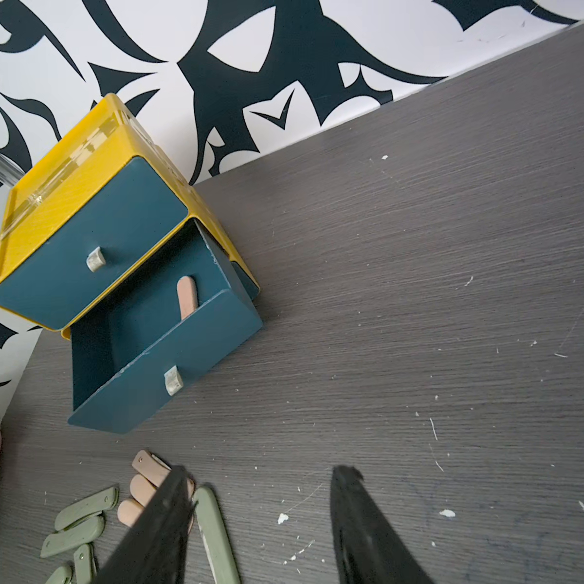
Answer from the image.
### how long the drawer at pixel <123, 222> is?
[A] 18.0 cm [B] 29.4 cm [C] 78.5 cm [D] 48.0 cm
A

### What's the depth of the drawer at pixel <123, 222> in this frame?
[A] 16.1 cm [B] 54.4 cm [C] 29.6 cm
C

